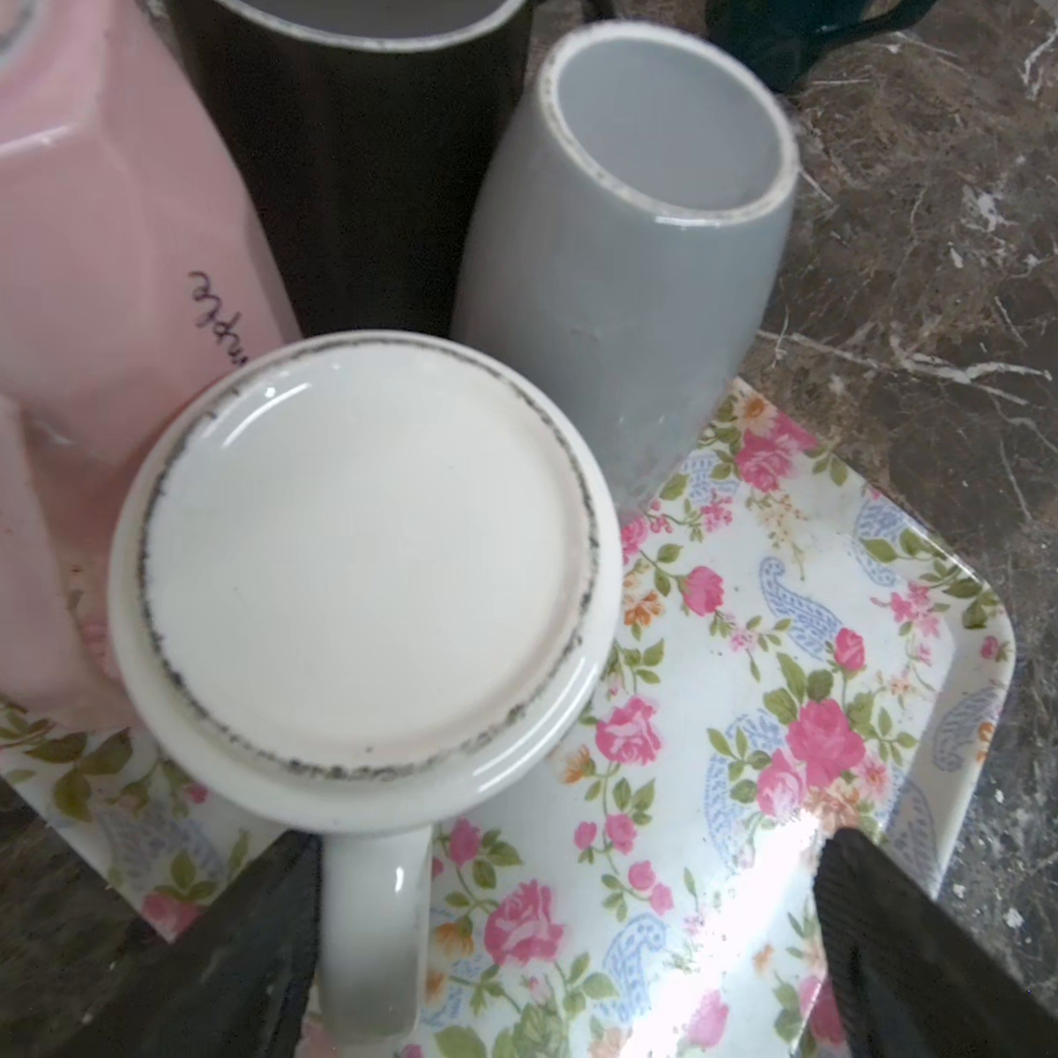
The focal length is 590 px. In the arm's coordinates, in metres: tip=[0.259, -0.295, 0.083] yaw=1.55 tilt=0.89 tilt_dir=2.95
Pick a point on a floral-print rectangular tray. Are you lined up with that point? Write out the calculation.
Floral-print rectangular tray: at (792, 711)
Where the gripper would land if lowered straight down: (508, 846)
Gap right in the picture: about 0.088 m
Gap up in the picture: about 0.034 m
Picture right, in the arm's axes = (cos(yaw), sin(yaw)) = (cos(1.55), sin(1.55)) = (0.021, 1.000)
Picture up, in the arm's axes = (-sin(yaw), cos(yaw)) = (-1.000, 0.021)
Move = gap right * picture right + gap up * picture up = 0.088 * (0.021, 1.000) + 0.034 * (-1.000, 0.021) = (-0.032, 0.089) m
Goal = tip + move = (0.259, -0.295) + (-0.032, 0.089) = (0.227, -0.206) m
Length of the move = sqrt((-0.032)^2 + 0.089^2) = 0.095 m
Lined up (within 0.02 m)? 0.095 >= 0.02, so no
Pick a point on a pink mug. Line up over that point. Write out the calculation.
Pink mug: at (4, 277)
Where the gripper would land if lowered straight down: (508, 846)
Gap right in the picture: about -0.084 m
Gap up in the picture: about 0.071 m
Picture right, in the arm's axes = (cos(yaw), sin(yaw)) = (cos(1.55), sin(1.55)) = (0.021, 1.000)
Picture up, in the arm's axes = (-sin(yaw), cos(yaw)) = (-1.000, 0.021)
Move = gap right * picture right + gap up * picture up = -0.084 * (0.021, 1.000) + 0.071 * (-1.000, 0.021) = (-0.073, -0.083) m
Goal = tip + move = (0.259, -0.295) + (-0.073, -0.083) = (0.186, -0.378) m
Length of the move = sqrt((-0.073)^2 + (-0.083)^2) = 0.111 m
Lined up before moving (within 0.02 m)? 0.111 >= 0.02, so no
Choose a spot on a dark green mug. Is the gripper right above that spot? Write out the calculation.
Dark green mug: at (774, 34)
Where the gripper would land if lowered straight down: (508, 846)
Gap right in the picture: about 0.108 m
Gap up in the picture: about 0.314 m
Picture right, in the arm's axes = (cos(yaw), sin(yaw)) = (cos(1.55), sin(1.55)) = (0.021, 1.000)
Picture up, in the arm's axes = (-sin(yaw), cos(yaw)) = (-1.000, 0.021)
Move = gap right * picture right + gap up * picture up = 0.108 * (0.021, 1.000) + 0.314 * (-1.000, 0.021) = (-0.312, 0.115) m
Goal = tip + move = (0.259, -0.295) + (-0.312, 0.115) = (-0.053, -0.180) m
Length of the move = sqrt((-0.312)^2 + 0.115^2) = 0.333 m
Lined up (within 0.02 m)? 0.333 >= 0.02, so no
